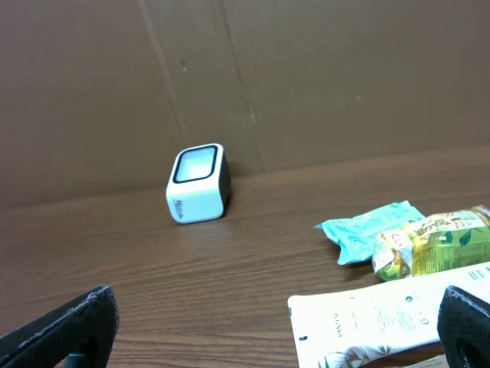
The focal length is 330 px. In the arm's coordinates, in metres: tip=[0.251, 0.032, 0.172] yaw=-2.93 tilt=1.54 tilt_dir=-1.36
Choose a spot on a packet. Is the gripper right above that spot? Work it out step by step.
Packet: at (450, 240)
Where the gripper would land: below the picture
Error right in the picture ≈ 0.132 m
Error up in the picture ≈ 0.178 m
Picture right, in the arm's axes = (cos(yaw), sin(yaw)) = (cos(-2.93), sin(-2.93)) = (-0.978, -0.210)
Picture up, in the arm's axes = (-sin(yaw), cos(yaw)) = (0.210, -0.978)
Move = error right · picture right + error up · picture up = 0.132 · (-0.978, -0.210) + 0.178 · (0.210, -0.978) = (-0.092, -0.202) m
Goal = tip + move = (0.251, 0.032) + (-0.092, -0.202) = (0.159, -0.170) m
Distance to move = √((-0.092)² + (-0.202)²) = 0.222 m
Lined up (within 0.02 m)? 0.222 ≥ 0.02, so no
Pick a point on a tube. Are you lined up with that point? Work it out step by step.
Tube: at (359, 325)
Where the gripper would land: below the picture
Error right in the picture ≈ 0.033 m
Error up in the picture ≈ 0.116 m
Picture right, in the arm's axes = (cos(yaw), sin(yaw)) = (cos(-2.93), sin(-2.93)) = (-0.978, -0.210)
Picture up, in the arm's axes = (-sin(yaw), cos(yaw)) = (0.210, -0.978)
Move = error right · picture right + error up · picture up = 0.033 · (-0.978, -0.210) + 0.116 · (0.210, -0.978) = (-0.008, -0.120) m
Goal = tip + move = (0.251, 0.032) + (-0.008, -0.120) = (0.243, -0.088) m
Distance to move = √((-0.008)² + (-0.120)²) = 0.120 m
Lined up (within 0.02 m)? 0.120 ≥ 0.02, so no
